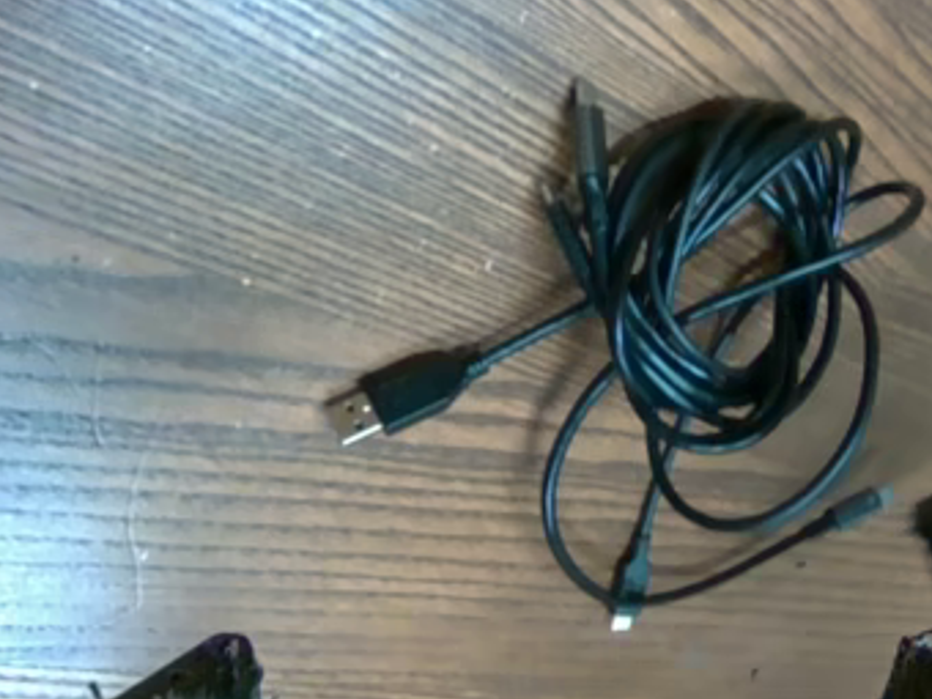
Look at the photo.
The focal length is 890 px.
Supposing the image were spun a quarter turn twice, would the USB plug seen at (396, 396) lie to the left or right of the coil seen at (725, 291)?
Right
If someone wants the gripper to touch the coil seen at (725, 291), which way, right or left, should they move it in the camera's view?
Right
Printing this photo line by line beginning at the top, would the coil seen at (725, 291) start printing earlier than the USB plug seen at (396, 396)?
Yes
